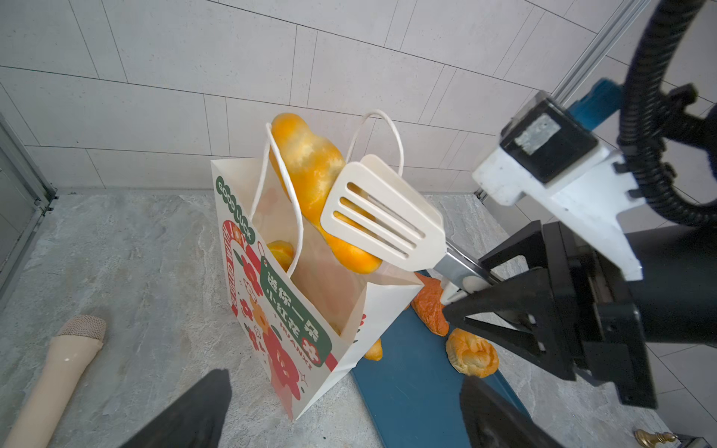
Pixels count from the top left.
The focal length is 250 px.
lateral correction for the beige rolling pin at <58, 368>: Left
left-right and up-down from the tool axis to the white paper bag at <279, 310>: Left 6.0 centimetres / down 7.2 centimetres
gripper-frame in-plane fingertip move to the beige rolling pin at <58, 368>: Left 33.9 centimetres / down 17.3 centimetres
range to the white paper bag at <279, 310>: 23.1 centimetres
